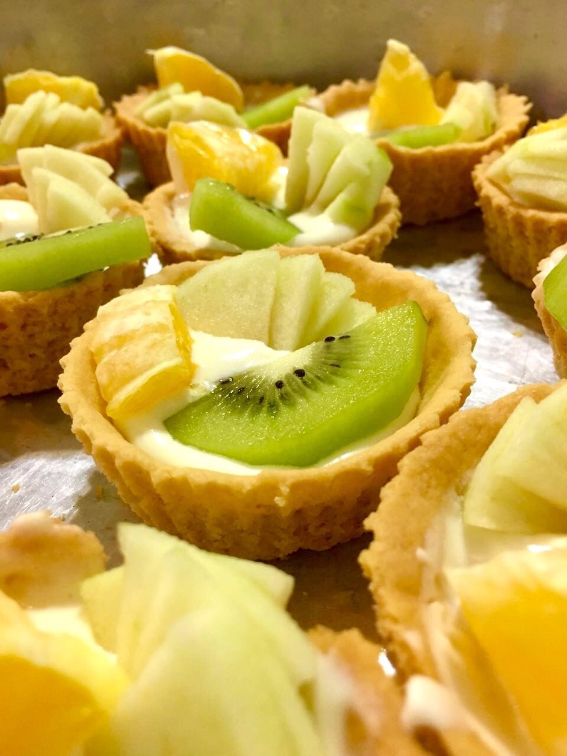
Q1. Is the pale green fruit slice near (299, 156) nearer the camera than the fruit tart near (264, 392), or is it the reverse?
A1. The fruit tart.

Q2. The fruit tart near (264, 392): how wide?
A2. About 3 inches.

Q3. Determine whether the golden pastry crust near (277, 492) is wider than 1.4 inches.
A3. Yes.

